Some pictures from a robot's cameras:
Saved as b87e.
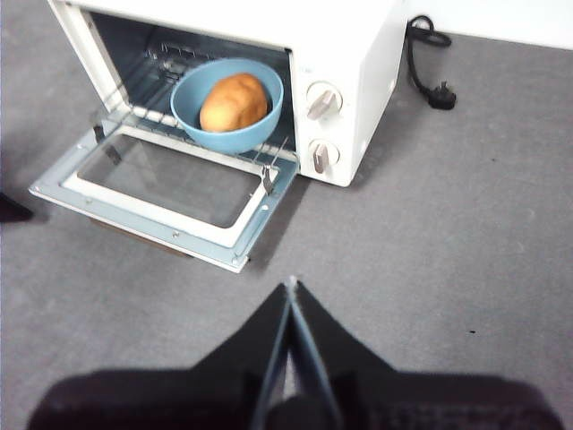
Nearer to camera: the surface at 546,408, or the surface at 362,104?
The nearer one is the surface at 546,408.
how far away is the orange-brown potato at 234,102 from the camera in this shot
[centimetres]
The camera is 41.2 centimeters from the orange-brown potato at 234,102.
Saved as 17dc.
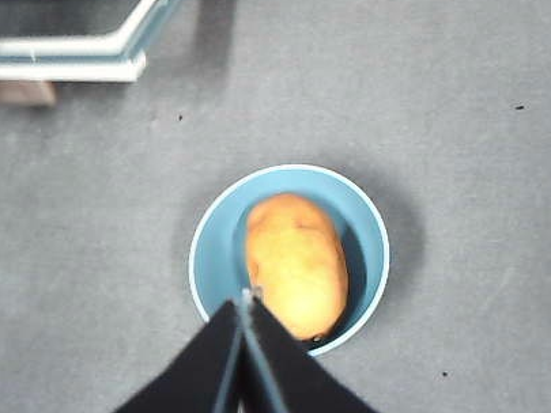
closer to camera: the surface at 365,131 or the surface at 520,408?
The surface at 520,408, I think.
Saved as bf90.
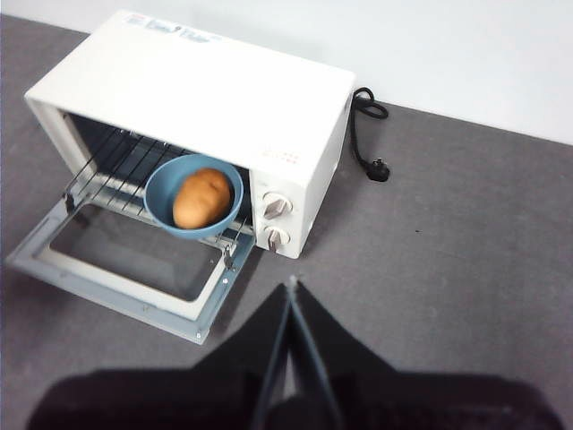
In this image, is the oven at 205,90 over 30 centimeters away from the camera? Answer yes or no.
Yes
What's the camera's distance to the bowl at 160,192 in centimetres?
Looks like 51.2 centimeters.
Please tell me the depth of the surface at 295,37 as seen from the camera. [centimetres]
Roughly 75.4 centimeters.
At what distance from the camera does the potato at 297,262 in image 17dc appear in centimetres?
I'd say 35.1 centimeters.
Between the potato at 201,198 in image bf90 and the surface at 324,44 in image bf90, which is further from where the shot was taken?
I think the surface at 324,44 in image bf90.
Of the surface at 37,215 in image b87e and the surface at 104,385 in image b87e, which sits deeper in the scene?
The surface at 37,215 in image b87e is the more distant one.
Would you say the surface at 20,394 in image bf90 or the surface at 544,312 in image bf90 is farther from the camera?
The surface at 544,312 in image bf90, by depth.
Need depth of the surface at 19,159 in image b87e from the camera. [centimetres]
Looks like 58.2 centimeters.
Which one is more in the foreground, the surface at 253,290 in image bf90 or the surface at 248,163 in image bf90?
The surface at 248,163 in image bf90.
